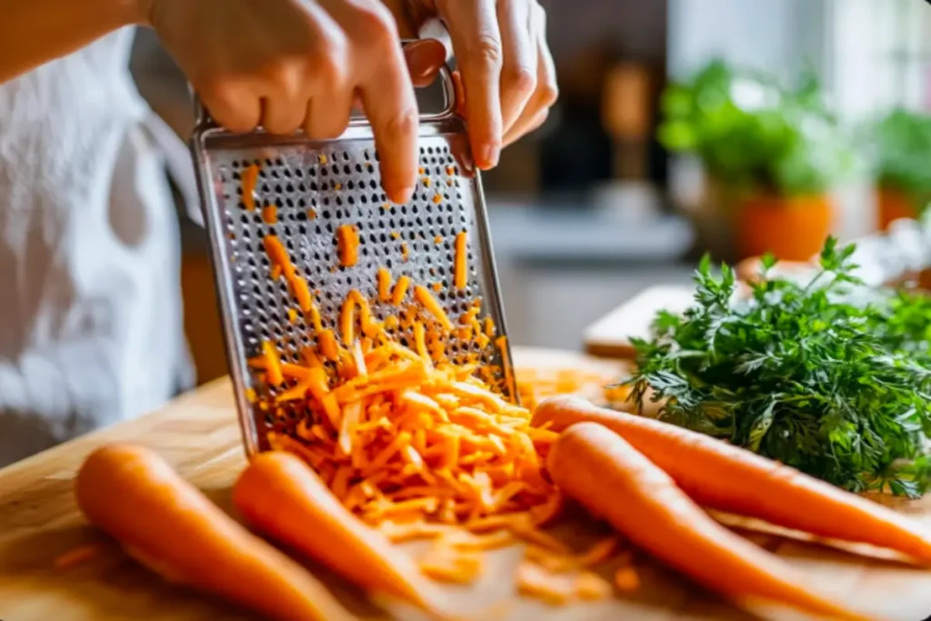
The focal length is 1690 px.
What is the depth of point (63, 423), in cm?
76.0
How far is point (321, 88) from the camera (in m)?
0.586
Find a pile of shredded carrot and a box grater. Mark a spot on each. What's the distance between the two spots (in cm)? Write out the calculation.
Pile of shredded carrot: pixel (419, 427), depth ≈ 62.3 cm
Box grater: pixel (311, 240), depth ≈ 64.8 cm
Difference across the image ≈ 8.2 cm
Depth difference = 64.8 - 62.3 = 2.5 cm
Distance = √(difference across the image² + depth difference²) = √(8.2² + 2.5²) = 8.6 cm
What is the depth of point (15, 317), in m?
0.753
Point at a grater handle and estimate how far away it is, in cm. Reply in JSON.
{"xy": [356, 121], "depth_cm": 66.4}
